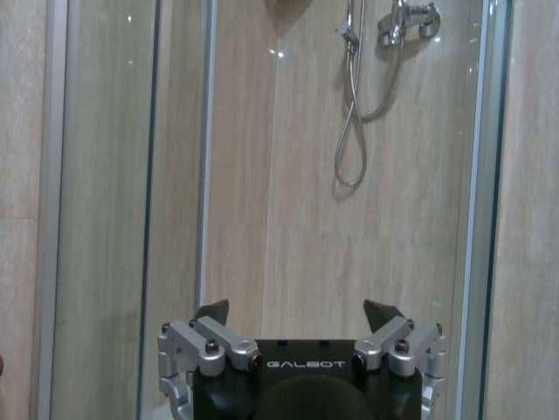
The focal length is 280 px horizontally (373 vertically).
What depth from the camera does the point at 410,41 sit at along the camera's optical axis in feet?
3.40

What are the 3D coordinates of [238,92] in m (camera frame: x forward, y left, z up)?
(1.135, 0.172, 0.363)

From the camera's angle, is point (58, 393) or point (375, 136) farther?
point (375, 136)

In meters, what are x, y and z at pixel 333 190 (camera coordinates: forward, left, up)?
(1.161, -0.210, 0.071)

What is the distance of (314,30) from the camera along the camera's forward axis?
124.4 cm

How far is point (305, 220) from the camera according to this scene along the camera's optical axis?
1214 mm

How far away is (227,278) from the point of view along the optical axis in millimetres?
1112

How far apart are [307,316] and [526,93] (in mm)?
931

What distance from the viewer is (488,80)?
0.54 metres

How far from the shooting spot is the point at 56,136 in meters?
0.63

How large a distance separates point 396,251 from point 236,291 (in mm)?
624

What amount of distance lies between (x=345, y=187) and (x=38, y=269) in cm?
96.0

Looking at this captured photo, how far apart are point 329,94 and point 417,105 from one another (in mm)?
345

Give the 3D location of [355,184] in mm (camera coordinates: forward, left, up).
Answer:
(1114, -290, 87)

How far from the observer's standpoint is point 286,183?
1.27 metres

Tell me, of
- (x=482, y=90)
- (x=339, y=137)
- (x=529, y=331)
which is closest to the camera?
(x=482, y=90)

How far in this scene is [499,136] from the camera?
0.55m

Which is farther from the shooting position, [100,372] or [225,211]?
[225,211]

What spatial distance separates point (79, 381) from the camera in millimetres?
671

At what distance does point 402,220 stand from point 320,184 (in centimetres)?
34.1

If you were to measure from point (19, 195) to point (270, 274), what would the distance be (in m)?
0.88

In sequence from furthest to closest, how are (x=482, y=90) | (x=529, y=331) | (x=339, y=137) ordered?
(x=339, y=137) → (x=529, y=331) → (x=482, y=90)
